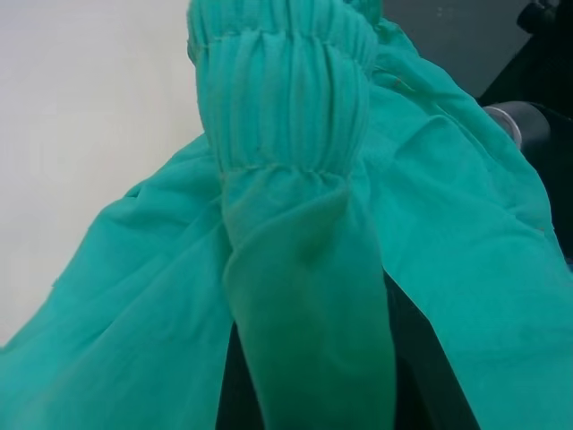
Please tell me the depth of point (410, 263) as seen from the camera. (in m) 0.11 m.
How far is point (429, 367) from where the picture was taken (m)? 0.06 m.
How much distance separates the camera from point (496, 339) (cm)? 9 cm.
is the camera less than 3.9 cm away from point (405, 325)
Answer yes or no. No.
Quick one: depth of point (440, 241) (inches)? 4 in.
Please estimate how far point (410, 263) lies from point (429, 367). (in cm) 5 cm.
